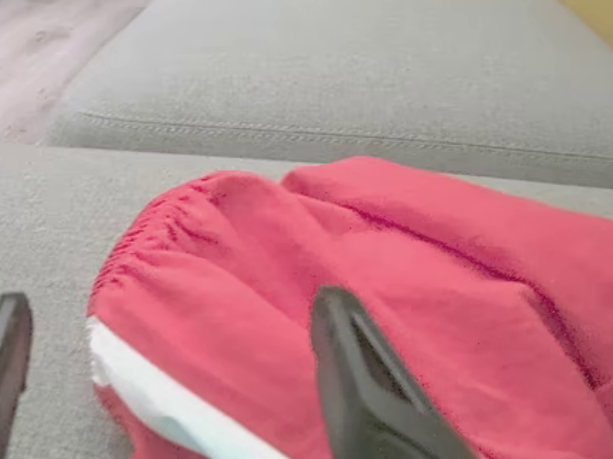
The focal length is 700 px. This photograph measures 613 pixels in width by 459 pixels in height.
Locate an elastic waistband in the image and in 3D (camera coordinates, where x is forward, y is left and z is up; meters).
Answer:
(158,257), at (0.201, 0.043, -0.008)

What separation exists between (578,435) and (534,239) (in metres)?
0.062

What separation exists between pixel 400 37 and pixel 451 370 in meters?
0.548

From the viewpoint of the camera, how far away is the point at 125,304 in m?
0.187

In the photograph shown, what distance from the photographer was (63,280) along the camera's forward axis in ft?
0.892

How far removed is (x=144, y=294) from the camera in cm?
19.0

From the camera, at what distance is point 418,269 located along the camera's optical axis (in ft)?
0.730

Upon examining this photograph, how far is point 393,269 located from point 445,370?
4.1 cm

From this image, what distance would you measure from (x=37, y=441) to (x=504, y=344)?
0.136 metres

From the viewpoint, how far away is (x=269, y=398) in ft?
0.535

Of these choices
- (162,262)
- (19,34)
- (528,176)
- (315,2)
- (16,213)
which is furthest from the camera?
(19,34)

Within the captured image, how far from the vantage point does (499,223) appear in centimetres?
22.8

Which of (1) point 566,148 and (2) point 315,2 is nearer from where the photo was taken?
(1) point 566,148

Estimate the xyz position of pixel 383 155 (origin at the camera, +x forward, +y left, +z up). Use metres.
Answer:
(0.584, -0.058, 0.058)

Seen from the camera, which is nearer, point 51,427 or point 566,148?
point 51,427

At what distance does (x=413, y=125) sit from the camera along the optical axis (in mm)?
587

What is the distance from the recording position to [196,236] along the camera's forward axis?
218 millimetres

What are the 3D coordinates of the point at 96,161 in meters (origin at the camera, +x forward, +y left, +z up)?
(0.401, 0.123, 0.041)
